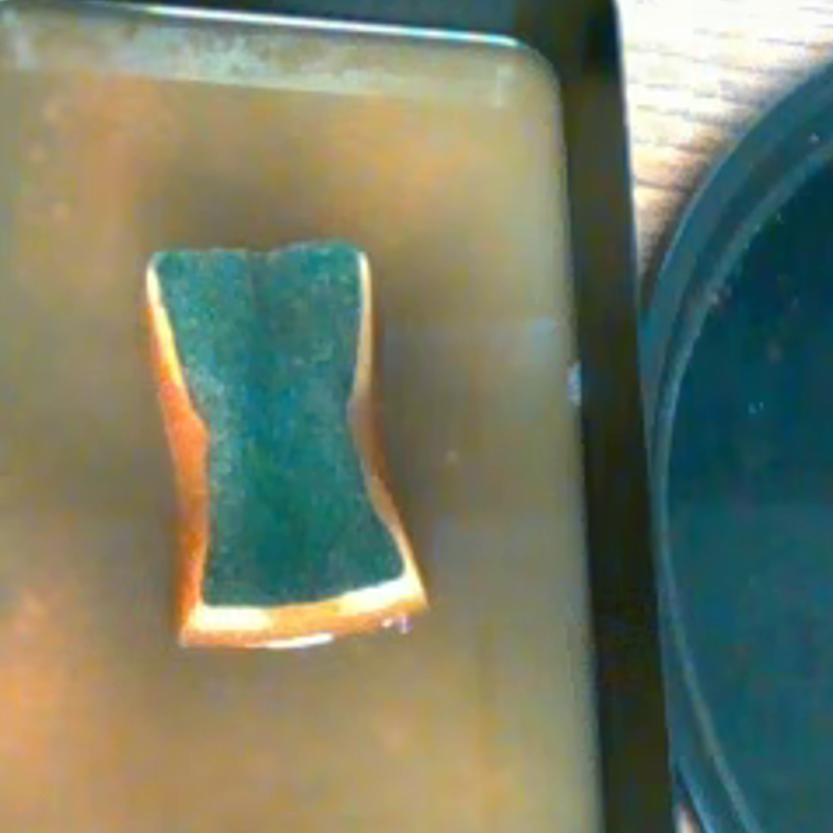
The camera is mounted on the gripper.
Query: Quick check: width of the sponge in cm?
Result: 5 centimeters
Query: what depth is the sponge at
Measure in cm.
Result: 25 centimeters
